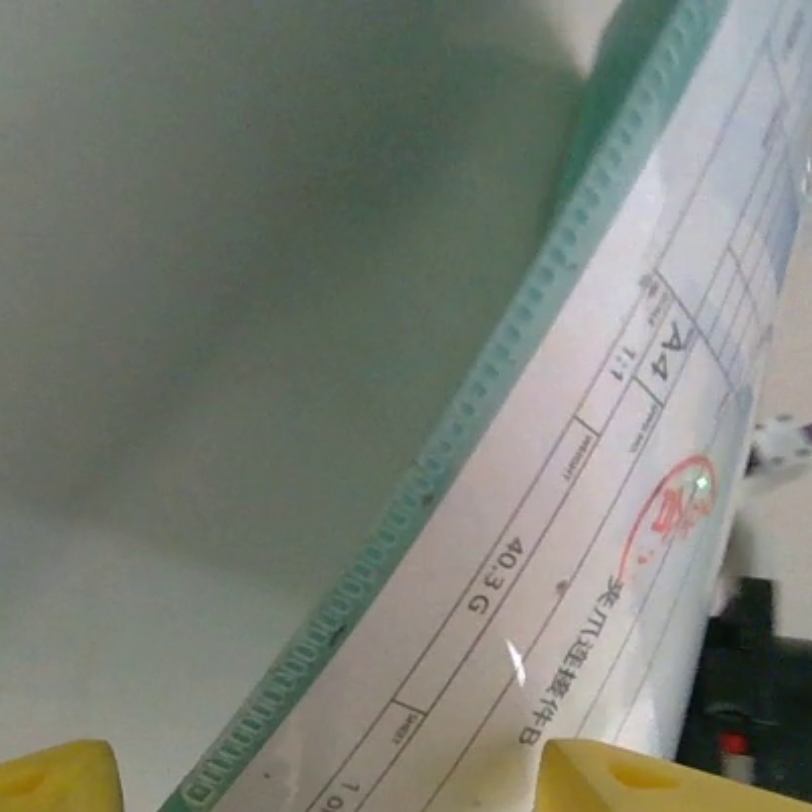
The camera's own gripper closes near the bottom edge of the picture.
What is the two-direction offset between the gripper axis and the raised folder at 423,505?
right 1.1 cm, then up 3.0 cm
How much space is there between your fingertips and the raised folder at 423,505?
about 3.4 cm
